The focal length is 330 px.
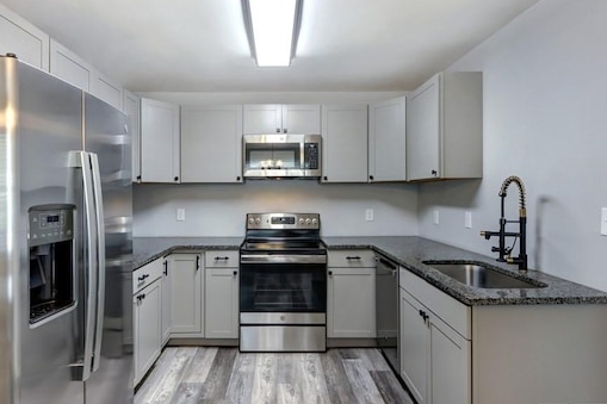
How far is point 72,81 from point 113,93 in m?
0.55

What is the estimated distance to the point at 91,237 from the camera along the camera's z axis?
1138mm

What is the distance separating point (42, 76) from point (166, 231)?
2.61 metres

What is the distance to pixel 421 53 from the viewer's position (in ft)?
8.45

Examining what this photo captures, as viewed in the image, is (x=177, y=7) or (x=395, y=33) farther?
(x=395, y=33)

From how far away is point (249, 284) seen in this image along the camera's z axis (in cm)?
283

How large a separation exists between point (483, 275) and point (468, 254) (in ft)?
0.98

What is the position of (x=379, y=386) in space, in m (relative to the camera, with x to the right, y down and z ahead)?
(0.52, 1.30, 2.37)

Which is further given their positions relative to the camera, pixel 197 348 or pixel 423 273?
pixel 197 348

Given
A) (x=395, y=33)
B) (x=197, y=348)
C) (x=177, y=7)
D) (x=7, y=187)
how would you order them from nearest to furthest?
(x=7, y=187), (x=177, y=7), (x=395, y=33), (x=197, y=348)

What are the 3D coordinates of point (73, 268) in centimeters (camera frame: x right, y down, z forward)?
(-81, 24, 111)

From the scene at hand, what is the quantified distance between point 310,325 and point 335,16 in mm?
2343

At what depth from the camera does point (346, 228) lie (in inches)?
139

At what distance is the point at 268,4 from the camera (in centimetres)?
171

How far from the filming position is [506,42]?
218 centimetres

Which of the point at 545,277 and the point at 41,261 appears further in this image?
the point at 545,277

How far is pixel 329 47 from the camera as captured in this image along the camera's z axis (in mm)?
2367

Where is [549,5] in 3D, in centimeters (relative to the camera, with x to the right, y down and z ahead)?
(129, -104, 184)

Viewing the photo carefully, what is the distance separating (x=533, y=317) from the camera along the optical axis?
58.9 inches

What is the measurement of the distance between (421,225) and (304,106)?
5.64 ft

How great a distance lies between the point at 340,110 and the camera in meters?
3.23

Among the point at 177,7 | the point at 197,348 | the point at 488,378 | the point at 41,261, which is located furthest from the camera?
the point at 197,348

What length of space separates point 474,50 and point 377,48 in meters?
0.73
